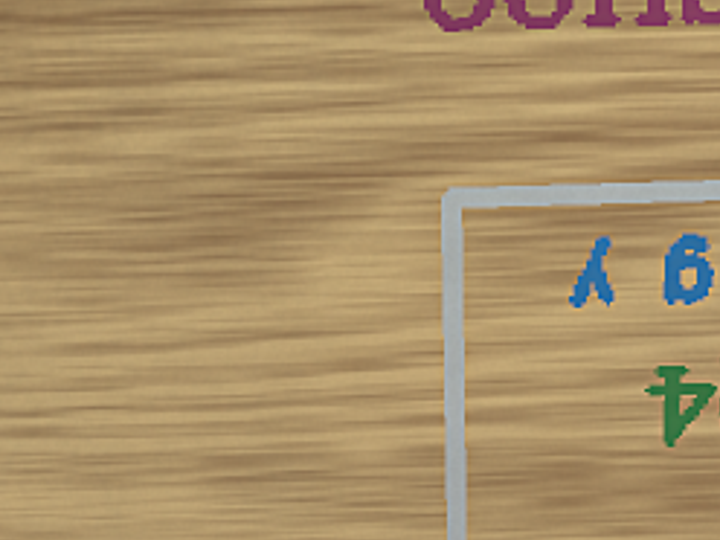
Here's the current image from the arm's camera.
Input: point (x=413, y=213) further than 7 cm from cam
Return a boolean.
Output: true
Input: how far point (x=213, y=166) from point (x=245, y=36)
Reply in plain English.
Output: Around 2.0 cm.
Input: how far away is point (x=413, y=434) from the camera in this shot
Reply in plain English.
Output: 19.3 cm.
